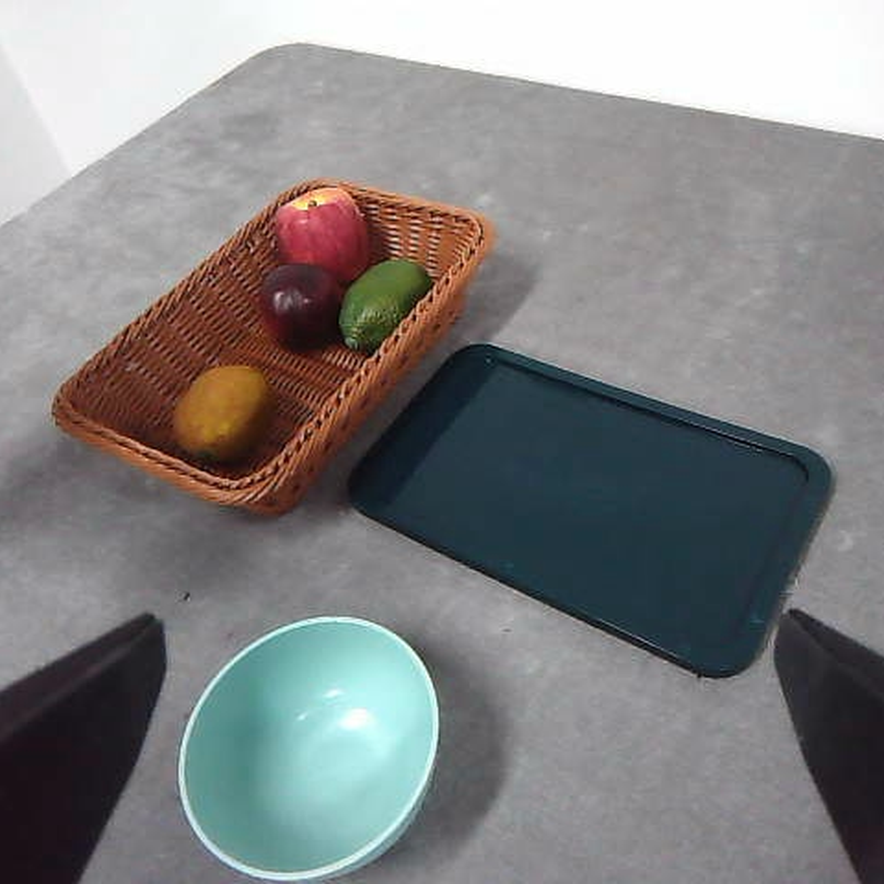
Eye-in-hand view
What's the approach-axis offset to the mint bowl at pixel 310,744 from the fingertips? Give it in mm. Approximately 237 mm.
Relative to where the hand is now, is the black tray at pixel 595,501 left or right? Right.
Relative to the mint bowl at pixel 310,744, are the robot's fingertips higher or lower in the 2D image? Higher.
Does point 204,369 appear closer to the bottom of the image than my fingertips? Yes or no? No.
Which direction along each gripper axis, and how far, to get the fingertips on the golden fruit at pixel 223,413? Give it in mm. Left 157 mm, then down 104 mm, then forward 397 mm.
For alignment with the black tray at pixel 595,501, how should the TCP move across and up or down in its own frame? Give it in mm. Right 76 mm, then down 146 mm.
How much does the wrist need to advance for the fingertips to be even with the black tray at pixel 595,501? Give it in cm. Approximately 35.2 cm.
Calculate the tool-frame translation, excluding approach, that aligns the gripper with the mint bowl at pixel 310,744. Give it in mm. Left 82 mm, then down 228 mm.
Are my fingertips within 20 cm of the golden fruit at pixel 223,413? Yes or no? No.
